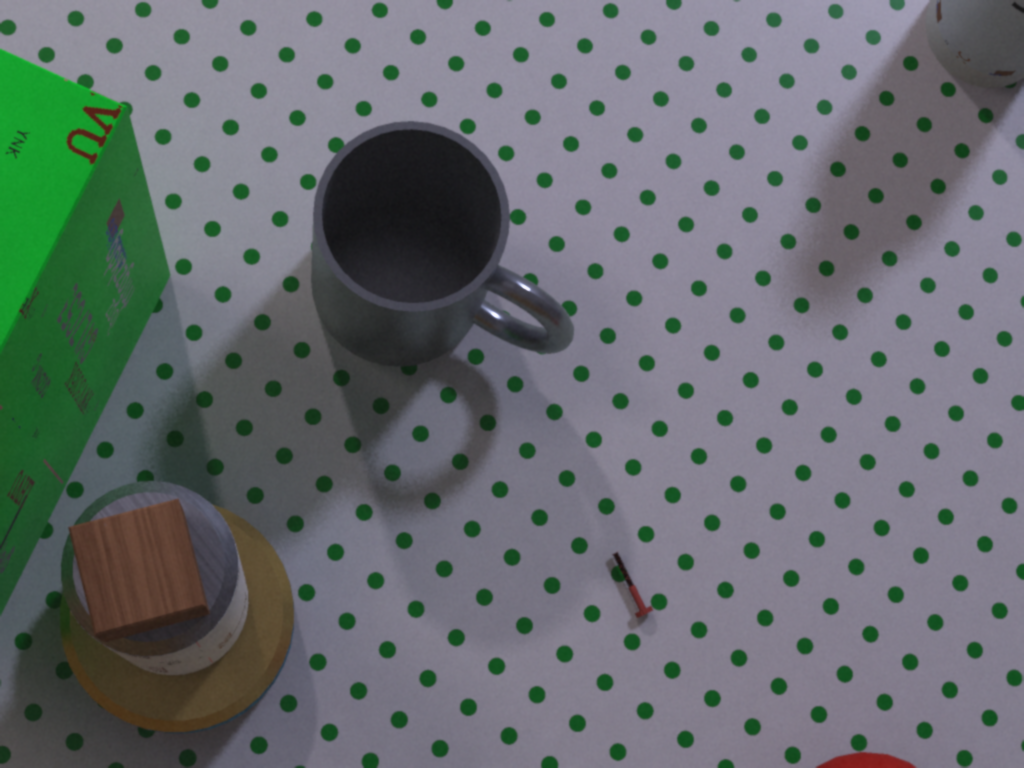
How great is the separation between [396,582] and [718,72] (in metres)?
0.25

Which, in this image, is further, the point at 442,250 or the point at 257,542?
the point at 442,250

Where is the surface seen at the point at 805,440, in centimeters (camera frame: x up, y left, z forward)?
(-2.3, -11.8, 80.9)

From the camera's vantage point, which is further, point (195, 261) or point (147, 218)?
point (195, 261)

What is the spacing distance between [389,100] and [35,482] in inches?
8.59

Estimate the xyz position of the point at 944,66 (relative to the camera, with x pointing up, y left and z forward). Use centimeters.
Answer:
(13.3, -18.1, 84.4)

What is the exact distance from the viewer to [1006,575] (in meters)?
0.81

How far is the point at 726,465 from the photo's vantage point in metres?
0.80

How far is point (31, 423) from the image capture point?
0.66 m

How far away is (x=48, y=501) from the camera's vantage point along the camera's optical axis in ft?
2.47

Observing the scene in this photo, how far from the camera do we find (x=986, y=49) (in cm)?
81.0

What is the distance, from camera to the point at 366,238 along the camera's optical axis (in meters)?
0.80

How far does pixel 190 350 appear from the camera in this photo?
790 mm

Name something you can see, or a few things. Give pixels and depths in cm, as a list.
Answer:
- bolt [632, 588]: 78.5 cm

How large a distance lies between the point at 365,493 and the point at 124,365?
0.11m

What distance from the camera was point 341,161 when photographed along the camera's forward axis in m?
0.71

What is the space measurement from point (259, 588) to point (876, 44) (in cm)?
34.3
